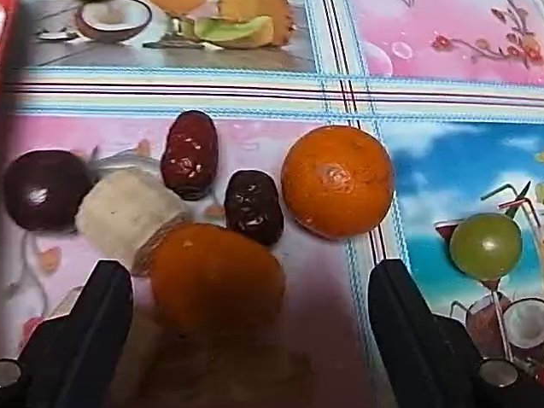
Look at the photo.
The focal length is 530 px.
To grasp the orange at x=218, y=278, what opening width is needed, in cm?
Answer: I'd put it at 3.9cm.
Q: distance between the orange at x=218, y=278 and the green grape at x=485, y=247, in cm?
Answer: Around 9.2cm, point to point.
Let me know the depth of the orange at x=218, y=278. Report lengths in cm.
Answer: That's 13.2cm.
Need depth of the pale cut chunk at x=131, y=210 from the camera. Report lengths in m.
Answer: 0.146m.
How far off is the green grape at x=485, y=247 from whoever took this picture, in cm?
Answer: About 16.1cm from the camera.
